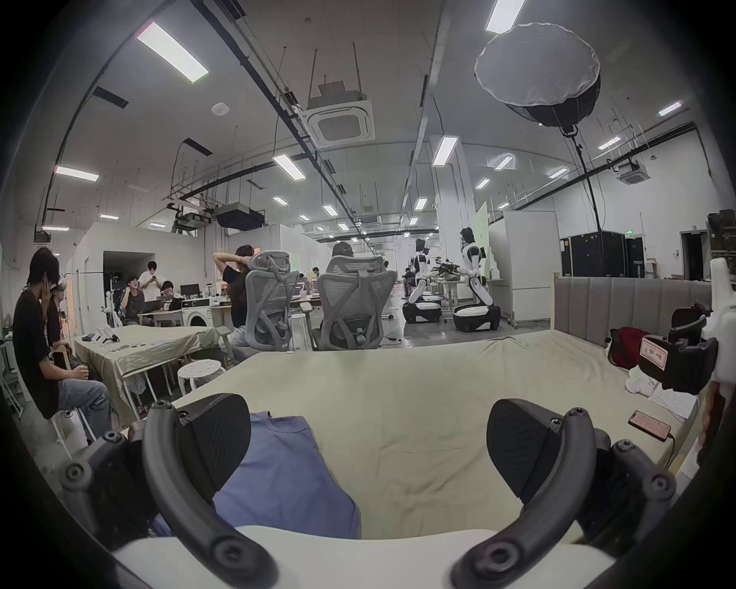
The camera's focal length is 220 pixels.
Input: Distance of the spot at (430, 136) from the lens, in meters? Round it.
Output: 5.20 meters
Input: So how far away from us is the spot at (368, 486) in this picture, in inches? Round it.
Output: 13 inches
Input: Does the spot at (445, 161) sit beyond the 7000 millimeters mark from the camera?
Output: no
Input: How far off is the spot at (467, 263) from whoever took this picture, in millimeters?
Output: 2969 millimeters
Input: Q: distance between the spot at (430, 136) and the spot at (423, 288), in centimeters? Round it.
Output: 482 centimeters
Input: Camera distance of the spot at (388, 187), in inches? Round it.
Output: 297 inches
